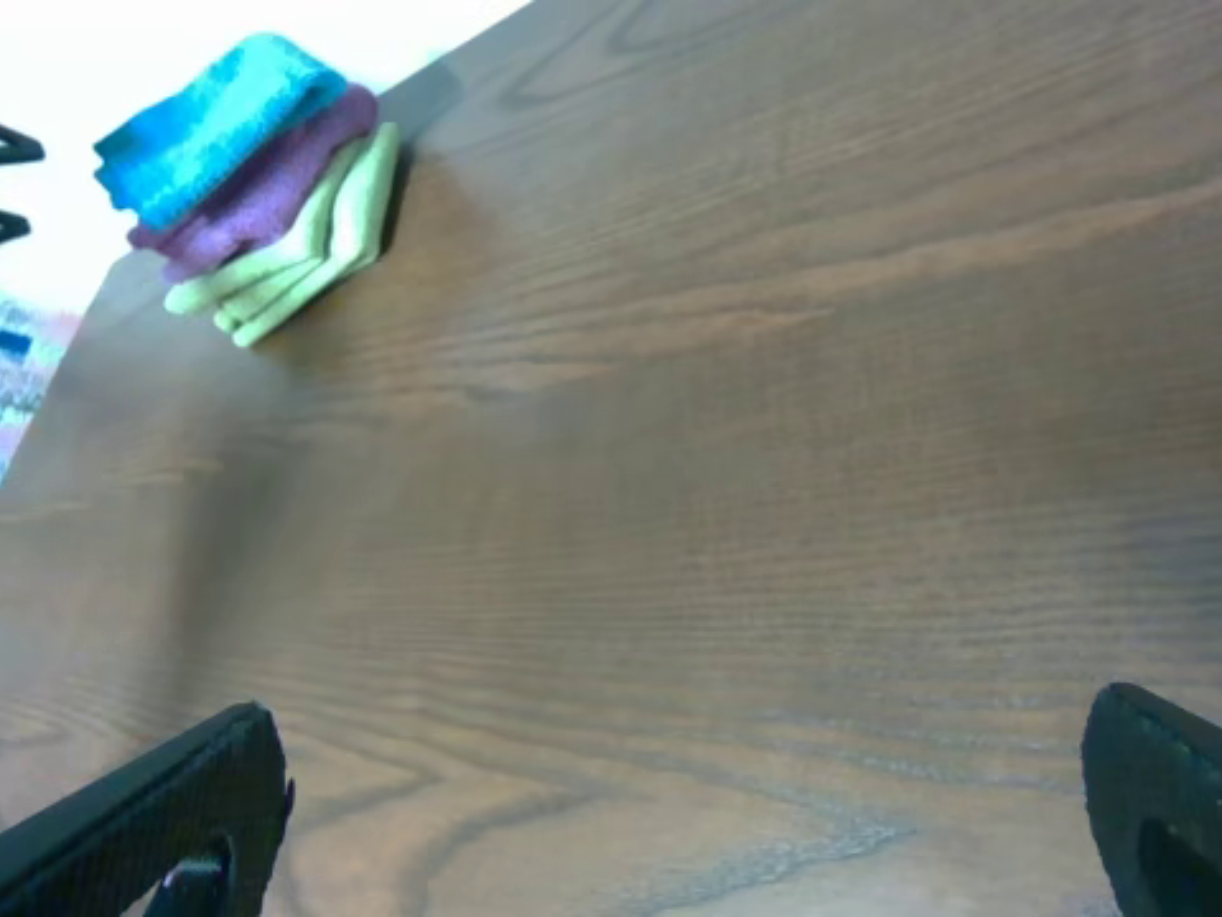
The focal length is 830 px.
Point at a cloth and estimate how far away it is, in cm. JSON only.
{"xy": [182, 143], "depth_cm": 53.4}
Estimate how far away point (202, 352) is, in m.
0.680
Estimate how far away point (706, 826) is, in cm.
25.7
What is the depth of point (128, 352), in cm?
79.4
